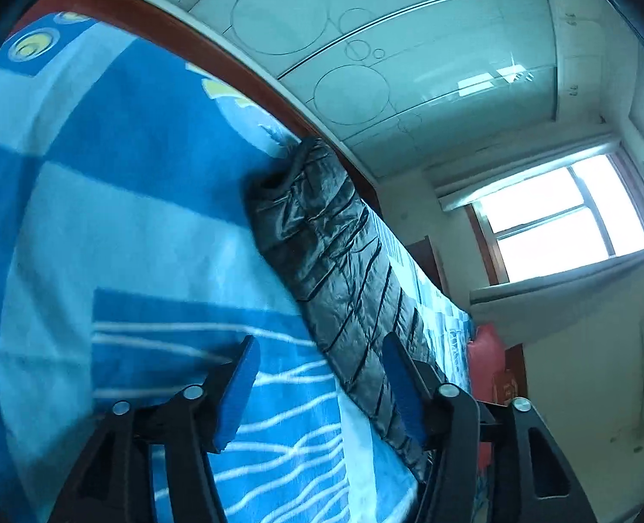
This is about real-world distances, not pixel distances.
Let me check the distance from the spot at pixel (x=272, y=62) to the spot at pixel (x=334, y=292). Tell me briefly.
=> Roughly 1563 mm.
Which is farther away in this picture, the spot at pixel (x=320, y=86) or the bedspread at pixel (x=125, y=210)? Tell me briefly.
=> The farther one is the spot at pixel (x=320, y=86).
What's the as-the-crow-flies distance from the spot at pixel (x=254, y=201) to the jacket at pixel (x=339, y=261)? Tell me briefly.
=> 74 mm
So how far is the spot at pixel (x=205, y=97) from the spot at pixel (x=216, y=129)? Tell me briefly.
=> Looks like 29 mm.
